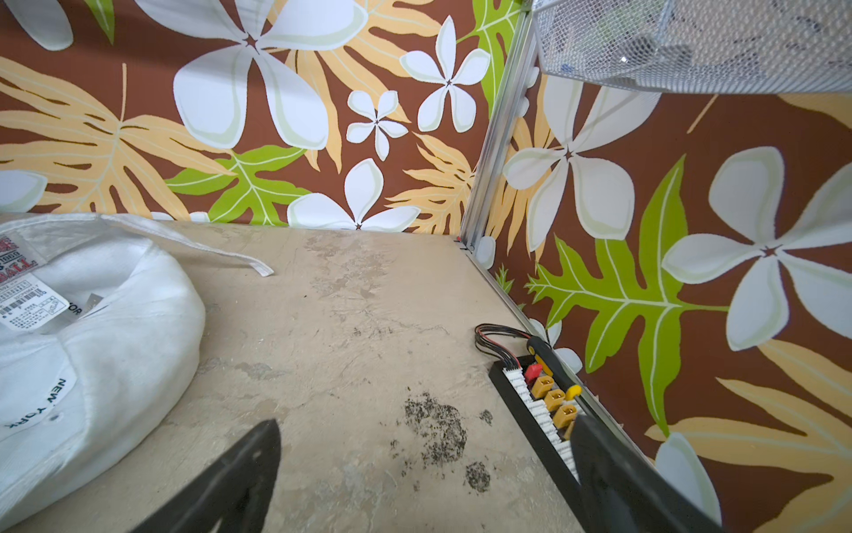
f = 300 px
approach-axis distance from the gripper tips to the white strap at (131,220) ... 0.169 m
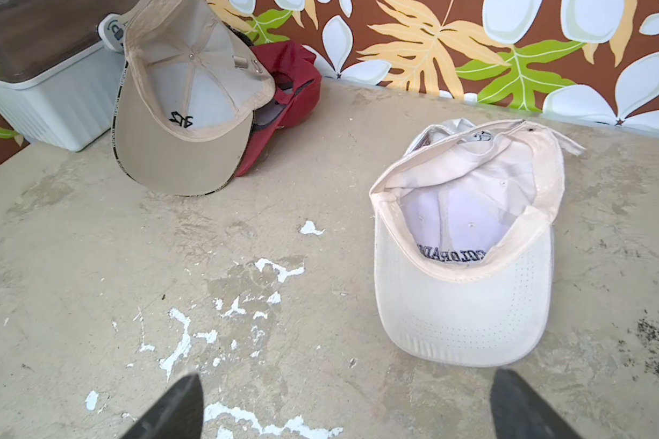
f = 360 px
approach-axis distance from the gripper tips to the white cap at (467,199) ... 0.345 m
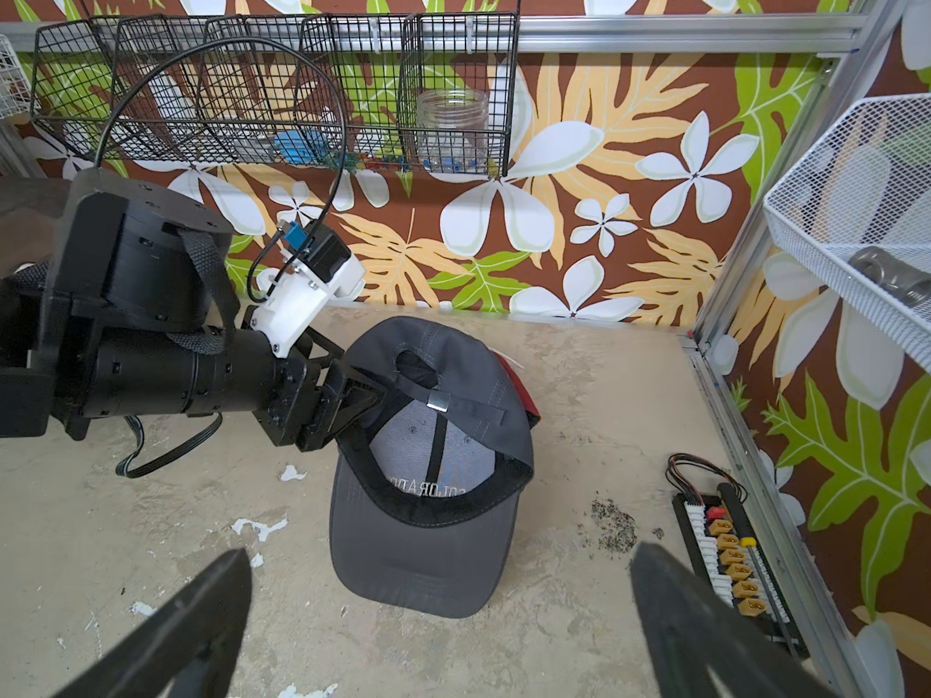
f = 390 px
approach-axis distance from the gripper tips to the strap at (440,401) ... 0.272 m
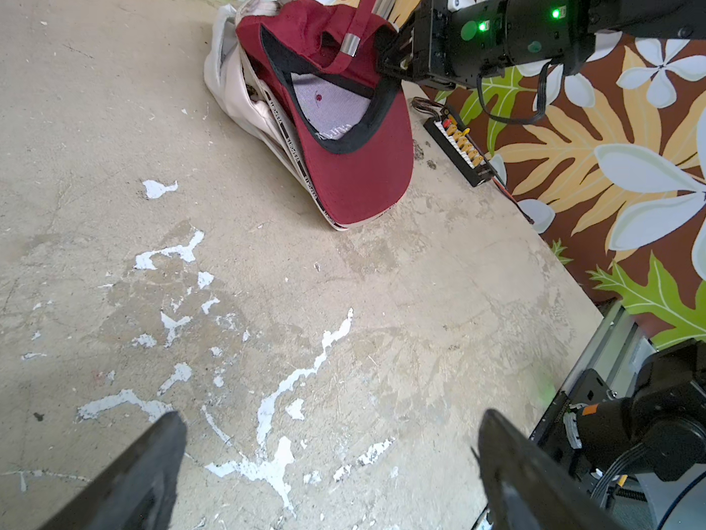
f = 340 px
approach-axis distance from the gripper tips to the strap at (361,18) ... 0.392 m
